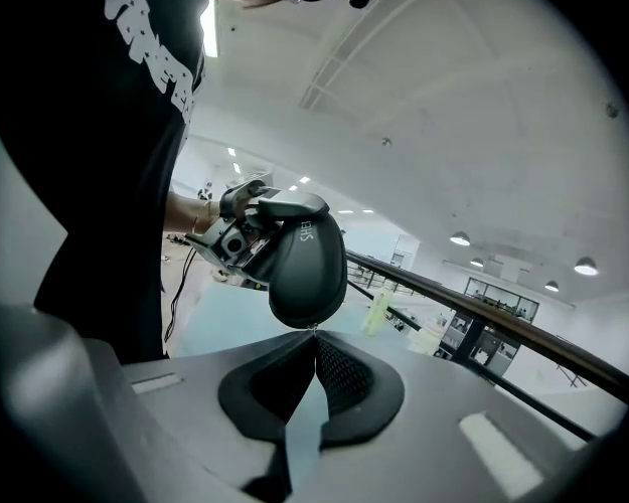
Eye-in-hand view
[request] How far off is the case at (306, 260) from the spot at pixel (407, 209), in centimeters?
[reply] 488.4 cm.
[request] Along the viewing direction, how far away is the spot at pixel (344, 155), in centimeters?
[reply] 305.9 cm.
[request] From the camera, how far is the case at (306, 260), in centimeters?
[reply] 13.3 cm.
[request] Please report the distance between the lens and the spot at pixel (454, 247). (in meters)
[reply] 5.029 m.
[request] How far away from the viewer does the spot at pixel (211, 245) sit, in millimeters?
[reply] 163 mm.
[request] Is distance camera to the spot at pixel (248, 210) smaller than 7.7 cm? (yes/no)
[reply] No.
